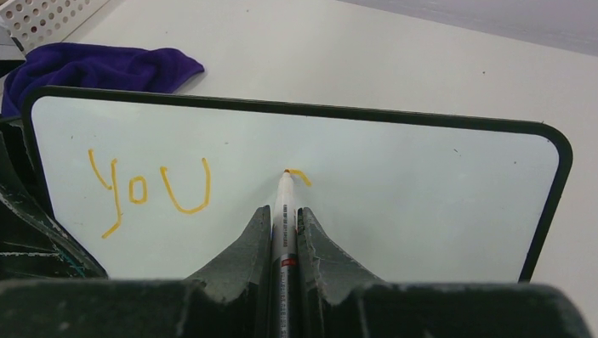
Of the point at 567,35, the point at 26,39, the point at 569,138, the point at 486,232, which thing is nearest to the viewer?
the point at 486,232

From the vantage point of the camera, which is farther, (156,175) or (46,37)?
(46,37)

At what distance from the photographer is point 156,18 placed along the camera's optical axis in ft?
1.743

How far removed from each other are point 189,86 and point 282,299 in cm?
41.3

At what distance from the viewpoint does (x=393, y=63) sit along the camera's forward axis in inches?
19.01

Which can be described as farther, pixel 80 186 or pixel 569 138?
pixel 569 138

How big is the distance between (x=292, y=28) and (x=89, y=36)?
0.941 feet

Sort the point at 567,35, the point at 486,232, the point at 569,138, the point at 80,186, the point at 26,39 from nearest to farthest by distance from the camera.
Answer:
the point at 486,232, the point at 80,186, the point at 569,138, the point at 26,39, the point at 567,35

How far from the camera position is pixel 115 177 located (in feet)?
0.705

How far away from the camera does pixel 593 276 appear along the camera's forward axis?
1.110 ft

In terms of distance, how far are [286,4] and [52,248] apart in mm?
454

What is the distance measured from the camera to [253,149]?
201 millimetres

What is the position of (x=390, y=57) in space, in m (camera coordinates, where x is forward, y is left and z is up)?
(0.489, -0.120, 0.148)

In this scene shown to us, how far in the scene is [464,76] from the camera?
1.544 feet

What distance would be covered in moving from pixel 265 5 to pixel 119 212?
426 mm

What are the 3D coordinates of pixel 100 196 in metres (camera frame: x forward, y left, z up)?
(0.221, 0.122, -0.017)

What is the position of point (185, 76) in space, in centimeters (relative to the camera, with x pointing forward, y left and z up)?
(44.8, 13.9, 11.3)

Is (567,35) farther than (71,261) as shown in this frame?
Yes

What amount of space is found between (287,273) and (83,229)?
0.187 m

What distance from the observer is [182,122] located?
0.658ft

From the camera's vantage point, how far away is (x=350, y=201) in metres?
0.204

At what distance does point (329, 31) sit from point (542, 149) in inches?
15.26

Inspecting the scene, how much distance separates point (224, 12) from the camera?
21.16 inches
